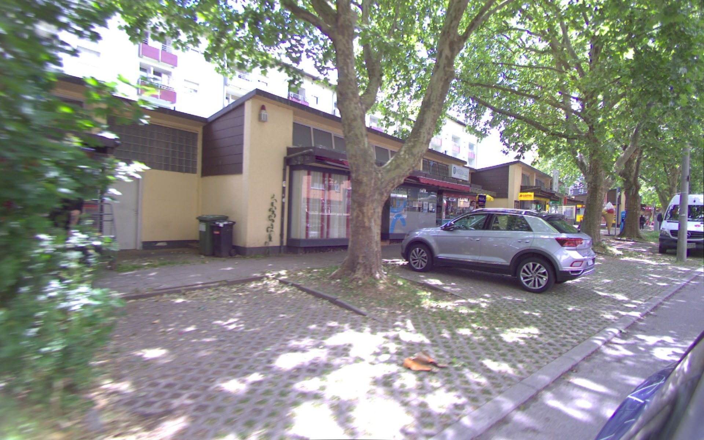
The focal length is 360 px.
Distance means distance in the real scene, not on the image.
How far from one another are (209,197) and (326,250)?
388cm

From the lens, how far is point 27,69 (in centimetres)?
244

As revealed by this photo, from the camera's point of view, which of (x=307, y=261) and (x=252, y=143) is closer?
(x=307, y=261)

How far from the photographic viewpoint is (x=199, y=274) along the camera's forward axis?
7.04 metres

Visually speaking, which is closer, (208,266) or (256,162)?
(208,266)

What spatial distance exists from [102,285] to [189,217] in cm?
545

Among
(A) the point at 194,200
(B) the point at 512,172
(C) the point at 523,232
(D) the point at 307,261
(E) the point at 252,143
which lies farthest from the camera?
(B) the point at 512,172

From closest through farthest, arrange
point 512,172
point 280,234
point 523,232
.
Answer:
point 523,232 → point 280,234 → point 512,172

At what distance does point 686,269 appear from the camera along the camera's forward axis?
412 inches

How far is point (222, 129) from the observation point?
1053 centimetres

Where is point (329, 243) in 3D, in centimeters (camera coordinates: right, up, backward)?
(-53, -81, -1093)

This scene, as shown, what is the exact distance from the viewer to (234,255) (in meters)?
9.65

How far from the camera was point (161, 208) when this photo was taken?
1060 centimetres

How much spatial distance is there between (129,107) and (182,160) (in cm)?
787

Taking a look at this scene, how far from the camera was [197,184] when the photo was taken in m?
11.4

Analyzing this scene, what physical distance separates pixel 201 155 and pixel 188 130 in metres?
0.79

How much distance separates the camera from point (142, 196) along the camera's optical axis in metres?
10.2

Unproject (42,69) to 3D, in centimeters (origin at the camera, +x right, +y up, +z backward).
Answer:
(-212, 98, -253)

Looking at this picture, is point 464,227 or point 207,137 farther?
point 207,137

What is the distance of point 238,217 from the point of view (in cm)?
999

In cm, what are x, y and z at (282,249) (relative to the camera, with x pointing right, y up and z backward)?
(-185, -92, -1044)

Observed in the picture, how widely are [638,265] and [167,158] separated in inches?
574

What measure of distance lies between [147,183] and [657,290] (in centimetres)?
1259
